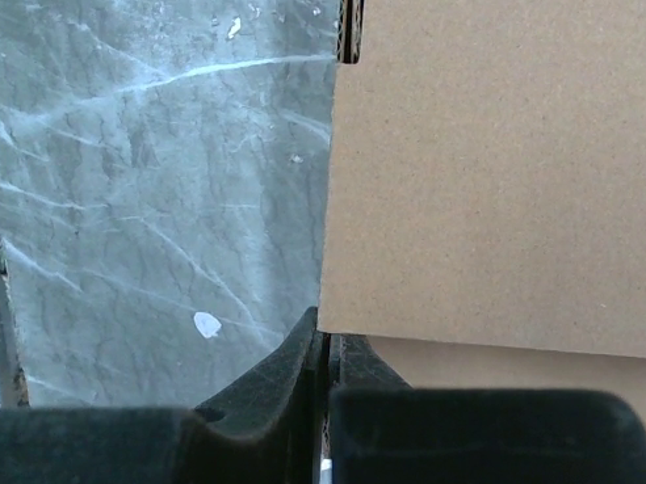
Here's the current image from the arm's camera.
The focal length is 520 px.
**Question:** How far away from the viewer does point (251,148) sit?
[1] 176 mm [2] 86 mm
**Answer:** [1] 176 mm

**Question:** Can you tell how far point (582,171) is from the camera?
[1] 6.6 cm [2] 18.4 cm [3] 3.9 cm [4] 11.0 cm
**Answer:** [4] 11.0 cm

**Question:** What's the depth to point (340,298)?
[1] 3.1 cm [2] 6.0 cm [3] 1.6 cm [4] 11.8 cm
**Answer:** [4] 11.8 cm

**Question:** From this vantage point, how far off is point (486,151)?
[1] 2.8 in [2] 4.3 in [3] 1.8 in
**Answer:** [2] 4.3 in

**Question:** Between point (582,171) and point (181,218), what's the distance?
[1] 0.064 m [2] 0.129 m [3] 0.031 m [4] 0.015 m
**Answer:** [2] 0.129 m

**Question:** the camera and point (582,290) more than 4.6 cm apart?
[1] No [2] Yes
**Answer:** [2] Yes

